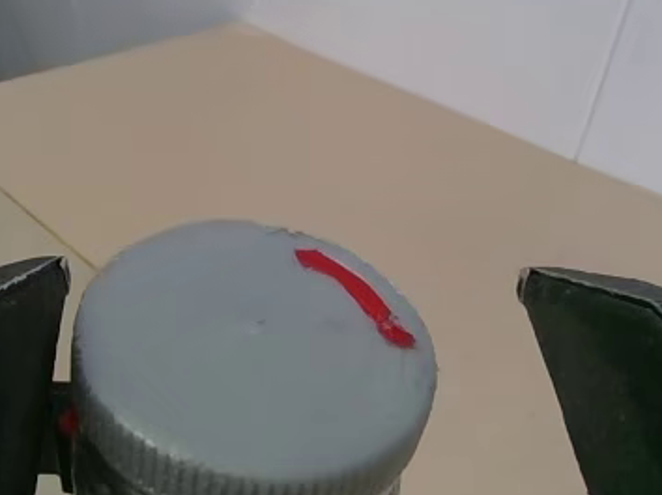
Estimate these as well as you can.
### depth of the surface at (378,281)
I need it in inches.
Approx. 4 in.

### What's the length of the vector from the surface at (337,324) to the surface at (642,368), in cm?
Approx. 3 cm.

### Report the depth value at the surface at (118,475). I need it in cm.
Approx. 7 cm.

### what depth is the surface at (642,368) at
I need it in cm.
Approx. 8 cm.

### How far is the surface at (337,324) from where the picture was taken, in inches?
Approx. 3 in.

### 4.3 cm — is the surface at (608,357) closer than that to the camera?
No.

